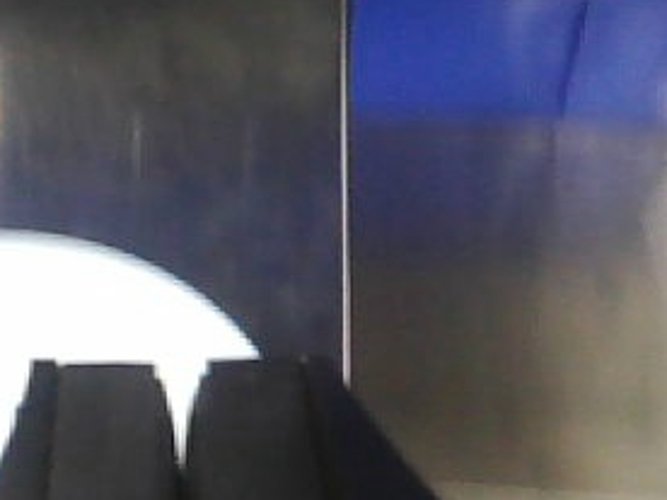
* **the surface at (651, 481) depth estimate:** 82 centimeters
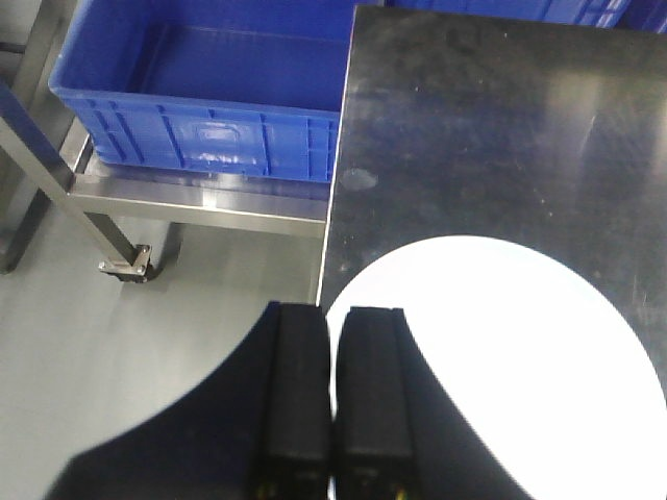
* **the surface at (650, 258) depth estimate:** 33 centimeters
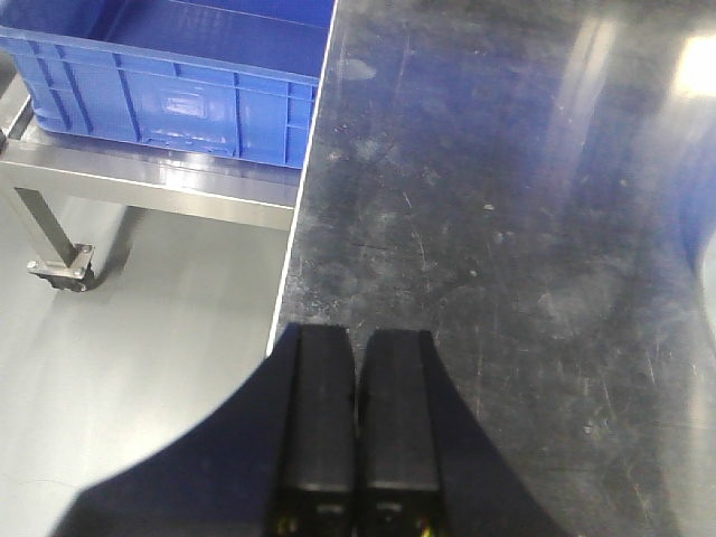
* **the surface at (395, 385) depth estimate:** 10 centimeters
